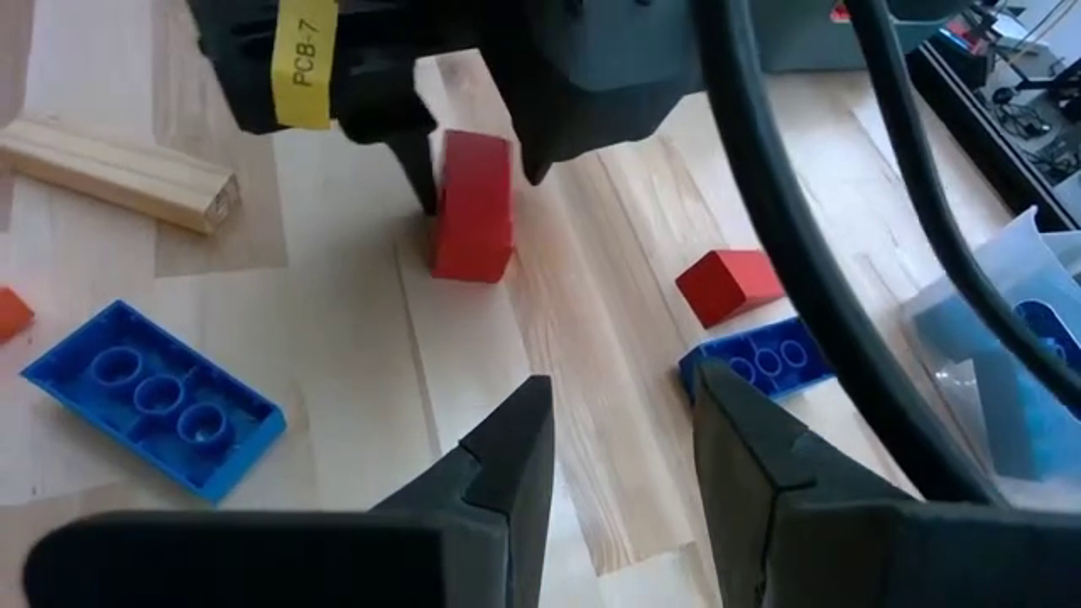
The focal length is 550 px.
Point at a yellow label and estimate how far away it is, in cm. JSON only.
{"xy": [301, 63], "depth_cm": 14.1}
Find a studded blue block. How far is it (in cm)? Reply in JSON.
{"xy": [149, 397], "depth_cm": 16.7}
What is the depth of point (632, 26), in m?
0.132
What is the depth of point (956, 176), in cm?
40.5
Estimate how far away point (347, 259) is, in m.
0.229
